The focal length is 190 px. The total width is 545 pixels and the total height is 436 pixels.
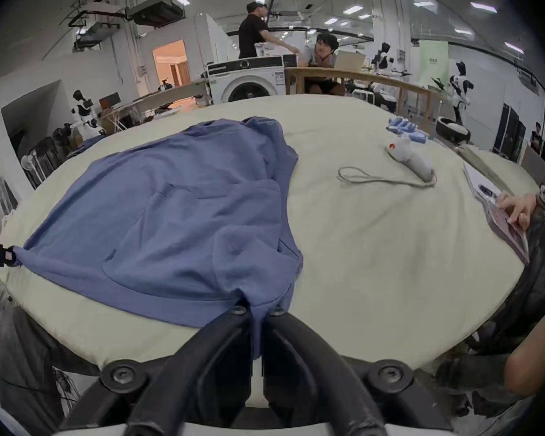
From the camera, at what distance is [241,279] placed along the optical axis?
12.0 centimetres

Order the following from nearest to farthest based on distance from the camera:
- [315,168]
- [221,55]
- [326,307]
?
[326,307] → [315,168] → [221,55]

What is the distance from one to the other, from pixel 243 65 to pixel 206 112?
74.2 centimetres

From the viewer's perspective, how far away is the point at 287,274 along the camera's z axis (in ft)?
0.439

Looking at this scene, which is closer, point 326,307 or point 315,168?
point 326,307

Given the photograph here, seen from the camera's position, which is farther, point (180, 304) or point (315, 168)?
point (315, 168)

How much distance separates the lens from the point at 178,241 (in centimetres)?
15.1

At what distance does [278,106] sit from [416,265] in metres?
0.716

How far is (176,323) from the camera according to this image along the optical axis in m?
0.110

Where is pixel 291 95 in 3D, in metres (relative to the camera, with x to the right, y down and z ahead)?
(0.116, -0.668, 0.883)

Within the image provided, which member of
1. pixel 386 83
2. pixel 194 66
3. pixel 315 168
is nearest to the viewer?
pixel 315 168

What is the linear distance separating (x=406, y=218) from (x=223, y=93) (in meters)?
1.511

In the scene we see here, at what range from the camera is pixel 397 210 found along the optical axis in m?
0.204

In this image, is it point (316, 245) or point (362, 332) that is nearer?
point (362, 332)

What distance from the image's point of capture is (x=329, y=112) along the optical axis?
563 millimetres

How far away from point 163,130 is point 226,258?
713mm

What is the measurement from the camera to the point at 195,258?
0.139 meters

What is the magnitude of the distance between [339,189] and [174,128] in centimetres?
63.3

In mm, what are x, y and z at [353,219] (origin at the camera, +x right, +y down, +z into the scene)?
(91, 2, 198)

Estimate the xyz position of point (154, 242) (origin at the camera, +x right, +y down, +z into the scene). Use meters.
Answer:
(-0.113, 0.024, 0.155)

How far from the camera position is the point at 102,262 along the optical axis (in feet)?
0.470

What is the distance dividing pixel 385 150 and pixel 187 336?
432 millimetres

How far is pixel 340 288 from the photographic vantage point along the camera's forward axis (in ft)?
0.473
